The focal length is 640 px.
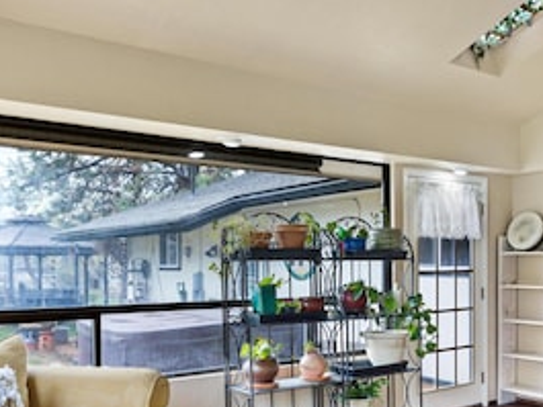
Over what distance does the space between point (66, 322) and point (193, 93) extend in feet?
4.80

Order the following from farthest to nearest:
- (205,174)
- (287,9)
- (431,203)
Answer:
(431,203) > (205,174) > (287,9)

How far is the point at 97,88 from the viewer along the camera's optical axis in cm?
346

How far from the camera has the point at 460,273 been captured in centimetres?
536

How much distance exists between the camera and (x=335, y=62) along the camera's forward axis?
4068mm

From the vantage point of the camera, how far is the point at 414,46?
160 inches

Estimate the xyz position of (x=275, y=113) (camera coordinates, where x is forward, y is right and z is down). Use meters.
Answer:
(4.09, 0.04, -0.54)

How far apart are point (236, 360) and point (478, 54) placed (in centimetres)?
272

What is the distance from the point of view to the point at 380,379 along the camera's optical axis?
177 inches

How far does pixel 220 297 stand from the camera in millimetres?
4183

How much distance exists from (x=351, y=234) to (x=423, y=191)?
3.60 ft

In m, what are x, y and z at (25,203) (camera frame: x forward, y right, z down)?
(3.58, -1.30, 0.02)

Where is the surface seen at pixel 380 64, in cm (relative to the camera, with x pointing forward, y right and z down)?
(418, 70, -87)

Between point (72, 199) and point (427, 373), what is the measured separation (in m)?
3.11

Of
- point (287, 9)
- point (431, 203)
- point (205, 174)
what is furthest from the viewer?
point (431, 203)

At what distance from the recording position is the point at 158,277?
3.95m

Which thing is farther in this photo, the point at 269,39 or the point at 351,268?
the point at 351,268

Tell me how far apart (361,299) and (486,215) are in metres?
1.89

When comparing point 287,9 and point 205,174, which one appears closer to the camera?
point 287,9

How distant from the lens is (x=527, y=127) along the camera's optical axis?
543 cm

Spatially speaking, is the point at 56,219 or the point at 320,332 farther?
the point at 320,332

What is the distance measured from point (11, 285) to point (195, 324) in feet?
3.67

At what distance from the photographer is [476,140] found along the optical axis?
5.14 meters
